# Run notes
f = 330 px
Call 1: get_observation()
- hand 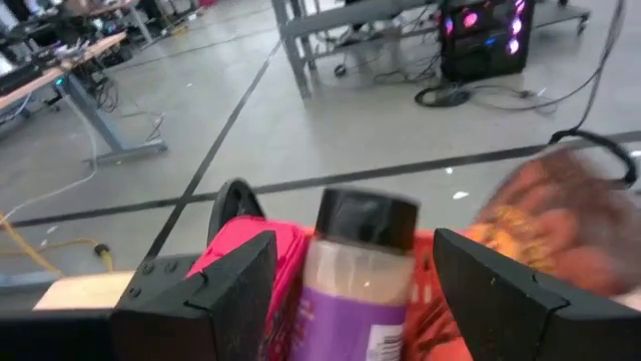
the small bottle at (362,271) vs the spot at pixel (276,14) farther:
spot at pixel (276,14)
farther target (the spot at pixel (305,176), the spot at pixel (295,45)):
spot at pixel (295,45)
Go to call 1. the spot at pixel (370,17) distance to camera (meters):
2.07
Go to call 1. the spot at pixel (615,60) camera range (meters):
1.81
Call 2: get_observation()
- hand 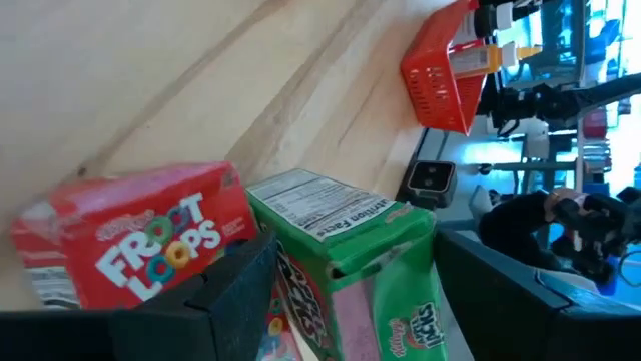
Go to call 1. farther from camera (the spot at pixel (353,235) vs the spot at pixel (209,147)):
spot at pixel (209,147)
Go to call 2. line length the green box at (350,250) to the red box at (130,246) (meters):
0.08
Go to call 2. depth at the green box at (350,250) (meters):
0.10
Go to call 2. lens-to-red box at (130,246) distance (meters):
0.11
